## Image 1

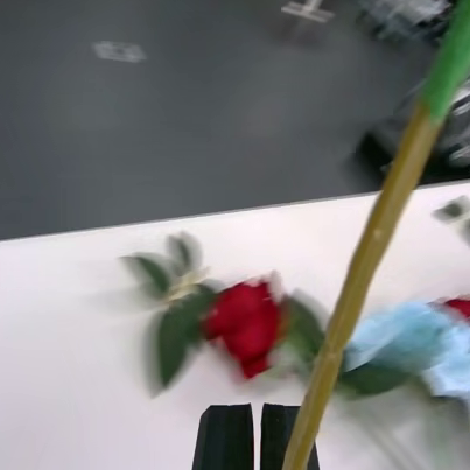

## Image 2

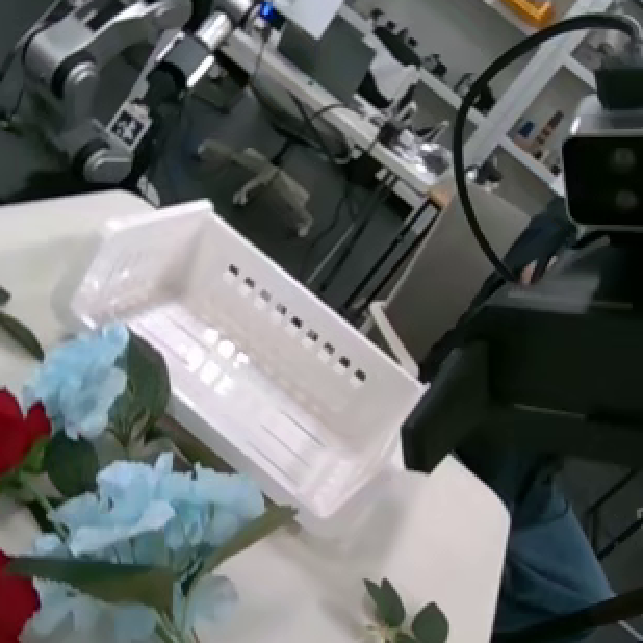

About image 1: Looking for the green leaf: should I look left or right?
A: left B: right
B
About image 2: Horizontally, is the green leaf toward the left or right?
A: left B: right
B
